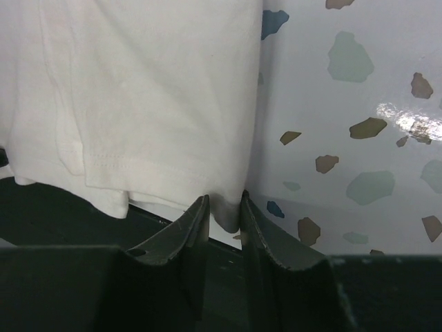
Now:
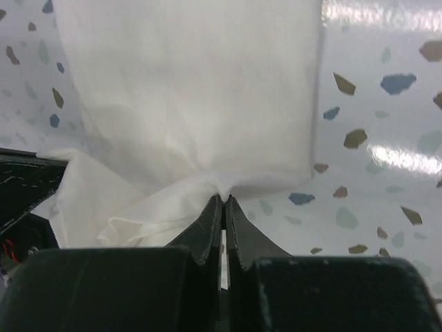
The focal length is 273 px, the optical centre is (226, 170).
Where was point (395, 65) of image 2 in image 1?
out of view
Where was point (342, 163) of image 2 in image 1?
out of view
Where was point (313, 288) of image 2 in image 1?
on the gripper
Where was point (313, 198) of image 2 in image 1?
[285, 17]
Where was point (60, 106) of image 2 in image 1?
out of view
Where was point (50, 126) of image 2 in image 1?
out of view
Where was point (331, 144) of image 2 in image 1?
out of view
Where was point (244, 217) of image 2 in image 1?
on the gripper
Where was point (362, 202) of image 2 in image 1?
[386, 11]
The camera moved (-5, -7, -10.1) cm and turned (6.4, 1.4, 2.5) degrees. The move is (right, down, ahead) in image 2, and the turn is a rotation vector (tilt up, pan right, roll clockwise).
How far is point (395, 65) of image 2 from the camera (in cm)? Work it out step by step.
In image 1: out of view, so can't triangulate
Estimated depth ~ 16.5 cm
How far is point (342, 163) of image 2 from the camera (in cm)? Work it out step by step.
In image 1: out of view, so can't triangulate
Estimated depth ~ 19.6 cm
